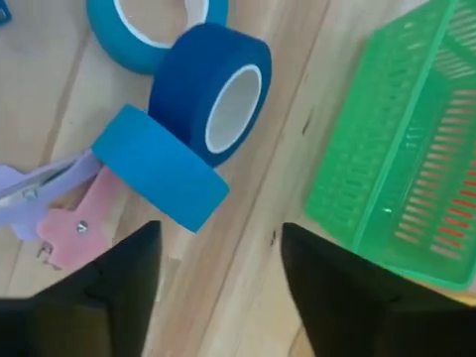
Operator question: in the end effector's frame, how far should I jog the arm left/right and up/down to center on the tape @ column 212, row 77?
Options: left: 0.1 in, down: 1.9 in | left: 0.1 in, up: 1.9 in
left: 0.1 in, up: 1.9 in
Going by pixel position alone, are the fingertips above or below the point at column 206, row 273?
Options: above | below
above
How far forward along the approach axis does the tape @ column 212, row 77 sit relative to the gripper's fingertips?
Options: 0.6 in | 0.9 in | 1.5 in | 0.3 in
1.5 in
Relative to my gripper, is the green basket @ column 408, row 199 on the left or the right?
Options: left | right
right
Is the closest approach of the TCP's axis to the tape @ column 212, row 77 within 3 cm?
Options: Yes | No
No
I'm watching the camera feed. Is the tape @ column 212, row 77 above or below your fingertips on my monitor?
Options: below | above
above
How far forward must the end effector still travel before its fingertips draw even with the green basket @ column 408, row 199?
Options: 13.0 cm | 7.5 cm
13.0 cm
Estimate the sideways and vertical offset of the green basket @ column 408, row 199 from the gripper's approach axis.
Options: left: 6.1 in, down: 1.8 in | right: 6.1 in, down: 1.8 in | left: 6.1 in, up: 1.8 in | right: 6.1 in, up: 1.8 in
right: 6.1 in, down: 1.8 in
